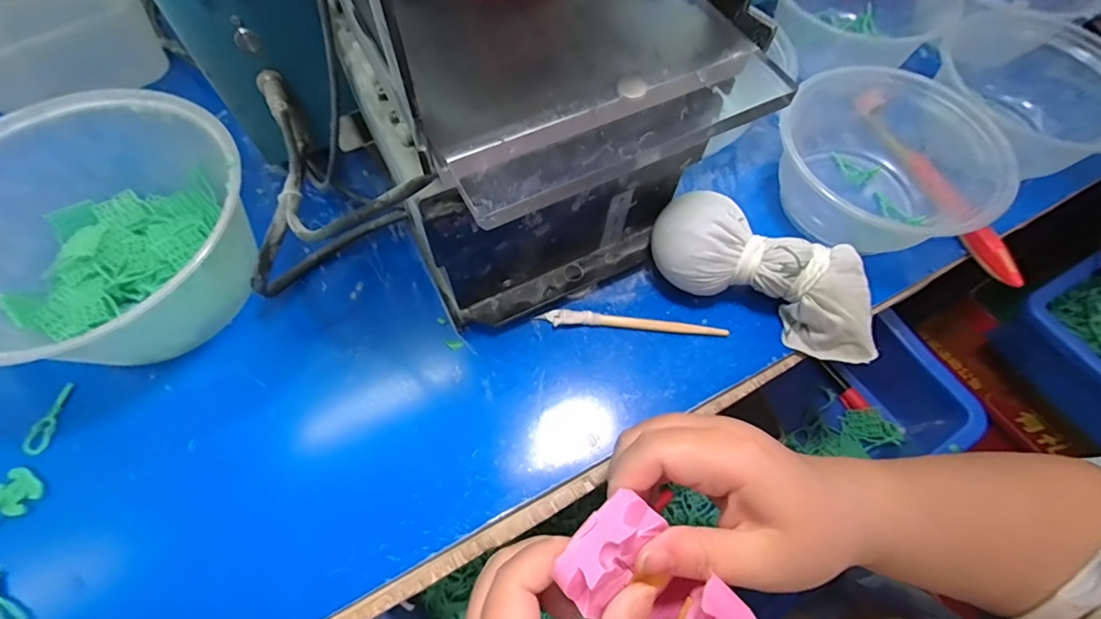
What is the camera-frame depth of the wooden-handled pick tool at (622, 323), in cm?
30.4
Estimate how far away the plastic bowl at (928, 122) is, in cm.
33.0
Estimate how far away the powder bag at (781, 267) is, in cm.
29.1
